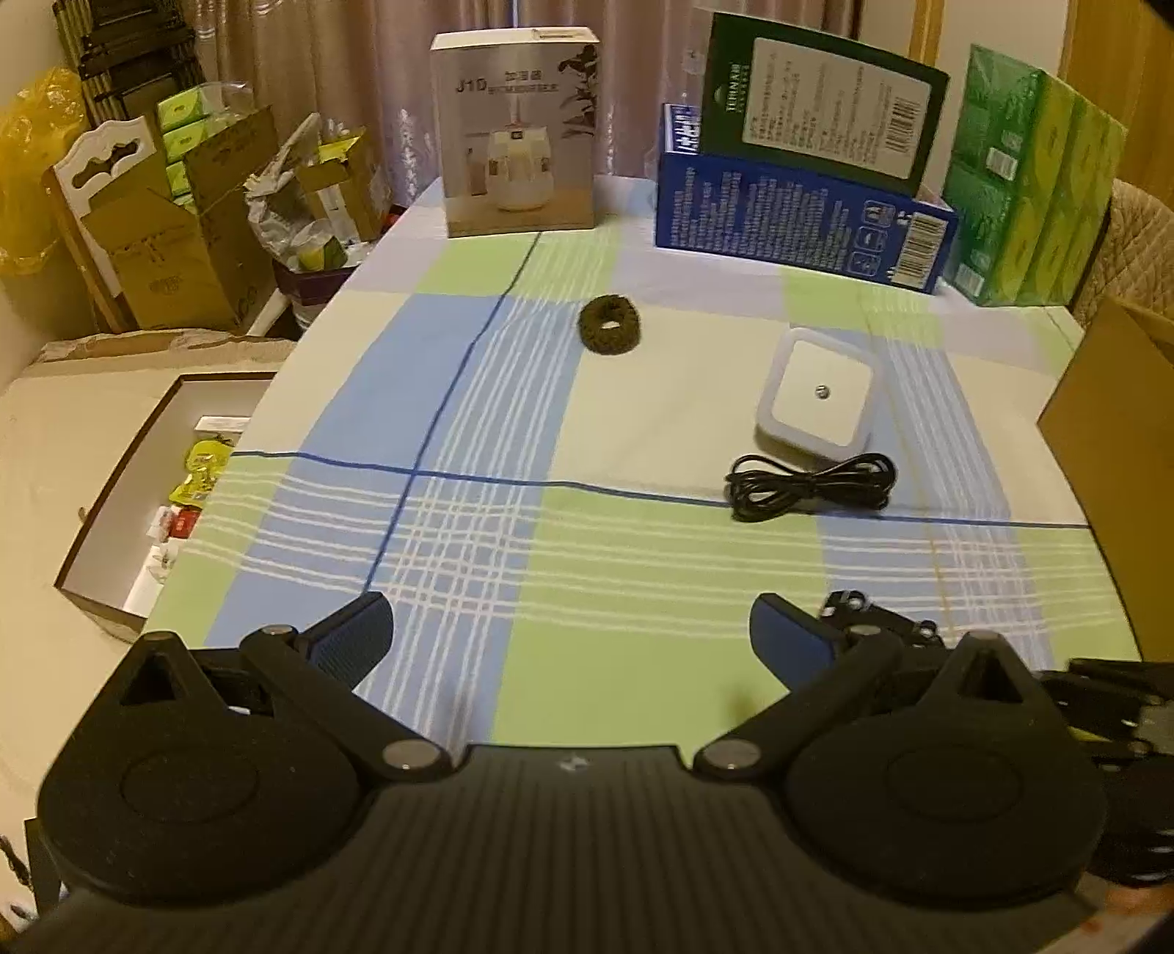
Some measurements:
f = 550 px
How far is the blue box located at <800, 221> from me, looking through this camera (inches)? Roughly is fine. That's 15 in.
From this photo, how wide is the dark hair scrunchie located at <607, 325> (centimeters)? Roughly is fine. I'd estimate 4 cm.
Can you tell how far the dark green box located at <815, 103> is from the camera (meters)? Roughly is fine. Around 0.31 m.
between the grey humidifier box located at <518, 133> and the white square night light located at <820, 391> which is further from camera The grey humidifier box is further.
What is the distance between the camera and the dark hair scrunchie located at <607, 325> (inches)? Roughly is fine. Somewhere near 14 in.
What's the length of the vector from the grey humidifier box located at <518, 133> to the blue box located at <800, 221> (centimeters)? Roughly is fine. Somewhere around 24 cm.
